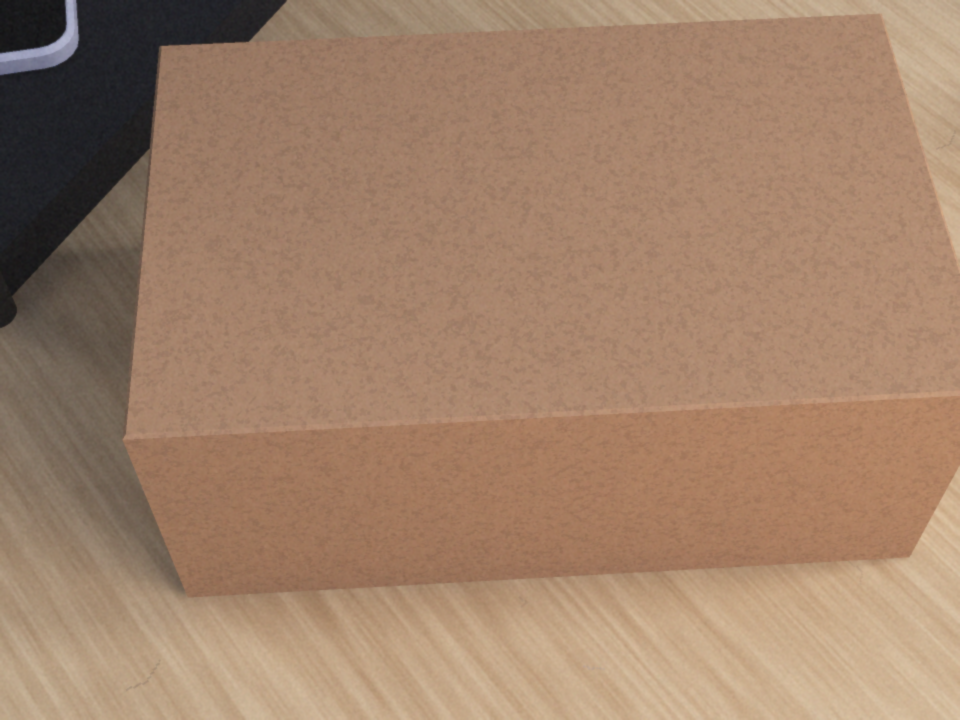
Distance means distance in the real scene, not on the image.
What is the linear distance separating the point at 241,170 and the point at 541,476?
10.0 cm

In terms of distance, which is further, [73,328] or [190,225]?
[73,328]

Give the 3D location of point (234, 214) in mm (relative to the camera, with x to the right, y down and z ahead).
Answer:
(-56, -33, 327)

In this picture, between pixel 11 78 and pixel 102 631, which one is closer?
pixel 102 631

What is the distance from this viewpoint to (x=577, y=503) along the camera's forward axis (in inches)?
12.98

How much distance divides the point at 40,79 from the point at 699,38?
20.4 cm

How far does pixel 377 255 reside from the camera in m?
0.321

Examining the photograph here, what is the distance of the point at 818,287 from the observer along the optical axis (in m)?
0.315

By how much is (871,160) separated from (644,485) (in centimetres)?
9.3

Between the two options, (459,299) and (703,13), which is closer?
(459,299)

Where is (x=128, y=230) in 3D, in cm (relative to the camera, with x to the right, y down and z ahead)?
(-10.4, -3.8, 42.6)

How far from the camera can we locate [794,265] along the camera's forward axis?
31.8cm

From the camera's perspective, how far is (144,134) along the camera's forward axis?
1.438 feet

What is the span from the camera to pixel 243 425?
29.6 cm

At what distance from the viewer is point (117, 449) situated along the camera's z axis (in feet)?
1.260

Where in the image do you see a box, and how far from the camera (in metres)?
[540,306], 0.313 metres

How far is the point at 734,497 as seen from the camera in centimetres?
33.2

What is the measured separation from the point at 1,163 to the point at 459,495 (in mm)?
186
